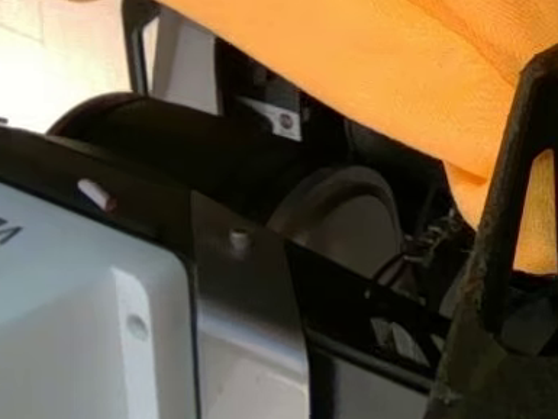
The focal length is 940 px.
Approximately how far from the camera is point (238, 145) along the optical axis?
0.508 metres

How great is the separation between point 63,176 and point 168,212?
0.196ft

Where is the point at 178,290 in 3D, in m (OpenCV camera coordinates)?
(-0.036, 0.030, 0.387)

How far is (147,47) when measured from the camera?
2.799 ft

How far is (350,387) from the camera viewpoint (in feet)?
1.069

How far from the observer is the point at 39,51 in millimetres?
1343

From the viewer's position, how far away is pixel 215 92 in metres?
0.765

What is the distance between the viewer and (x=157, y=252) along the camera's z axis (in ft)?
1.292

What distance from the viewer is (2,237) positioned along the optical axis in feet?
1.343

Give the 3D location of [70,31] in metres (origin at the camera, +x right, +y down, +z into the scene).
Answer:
(-0.261, -0.234, 1.277)

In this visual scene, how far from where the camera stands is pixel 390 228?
1.672ft

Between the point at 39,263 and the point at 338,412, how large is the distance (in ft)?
0.440

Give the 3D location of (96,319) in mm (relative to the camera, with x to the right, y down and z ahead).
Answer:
(-66, 40, 387)

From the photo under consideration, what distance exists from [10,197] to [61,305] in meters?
0.081

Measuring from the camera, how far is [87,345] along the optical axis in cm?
38.7

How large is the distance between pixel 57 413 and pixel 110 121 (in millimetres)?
193
